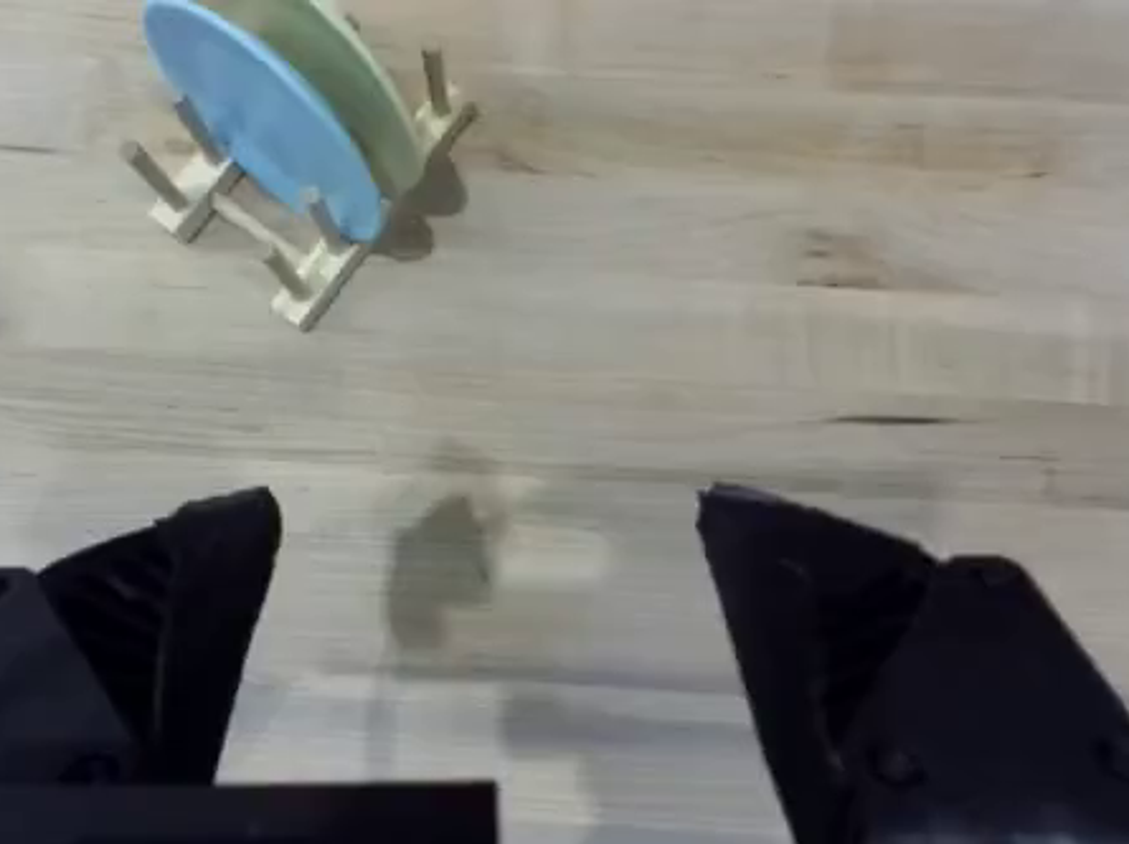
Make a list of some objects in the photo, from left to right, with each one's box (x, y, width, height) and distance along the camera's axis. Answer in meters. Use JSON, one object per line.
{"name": "blue plate", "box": [145, 0, 241, 241], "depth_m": 0.345}
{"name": "green plate", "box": [198, 0, 228, 198], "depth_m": 0.309}

